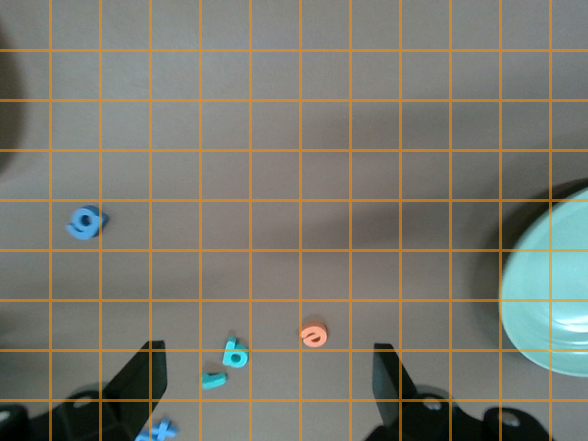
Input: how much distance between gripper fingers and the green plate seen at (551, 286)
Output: about 29.6cm
